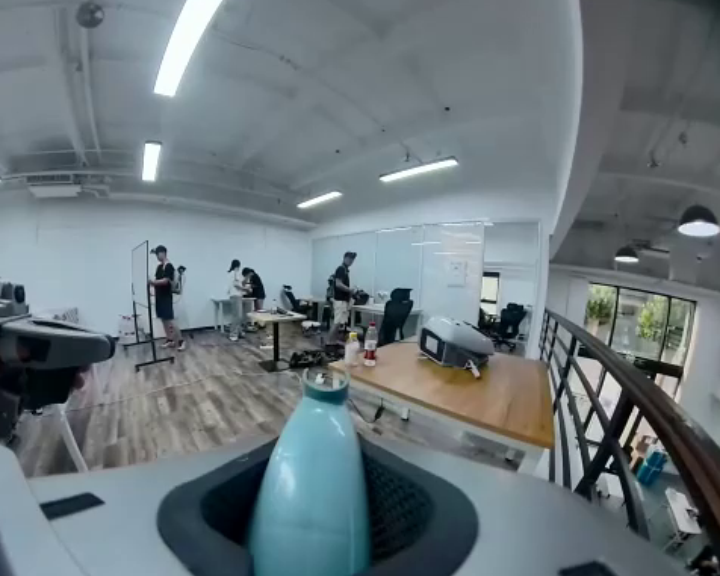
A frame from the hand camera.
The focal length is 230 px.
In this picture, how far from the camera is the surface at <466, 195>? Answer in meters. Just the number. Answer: 4.018
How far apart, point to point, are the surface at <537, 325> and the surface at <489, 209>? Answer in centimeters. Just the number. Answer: 215.6
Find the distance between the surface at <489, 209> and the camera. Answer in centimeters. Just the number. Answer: 379.6
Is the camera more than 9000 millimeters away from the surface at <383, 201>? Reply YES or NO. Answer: NO
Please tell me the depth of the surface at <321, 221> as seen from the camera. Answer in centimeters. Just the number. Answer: 627.7
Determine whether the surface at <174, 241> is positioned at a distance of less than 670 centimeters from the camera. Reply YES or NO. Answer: YES
